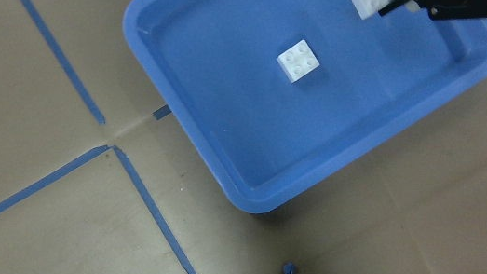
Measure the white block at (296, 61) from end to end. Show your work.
Physical size: about 3.5 cm
Endpoints: (284, 70), (311, 52)
Size in the image = sqrt((311 - 284)^2 + (70 - 52)^2) = 32 px
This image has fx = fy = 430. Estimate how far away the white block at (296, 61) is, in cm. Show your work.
Distance from the camera = focal length * physical size / size in the image = 430 * 3.5 / 32 = 47.0 cm
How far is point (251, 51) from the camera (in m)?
0.480
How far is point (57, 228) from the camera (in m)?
0.511
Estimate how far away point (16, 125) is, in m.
0.498
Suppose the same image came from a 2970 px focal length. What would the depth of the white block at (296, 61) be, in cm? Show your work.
Distance from the camera = focal length * physical size / size in the image = 2970 * 3.5 / 32 = 324.8 cm
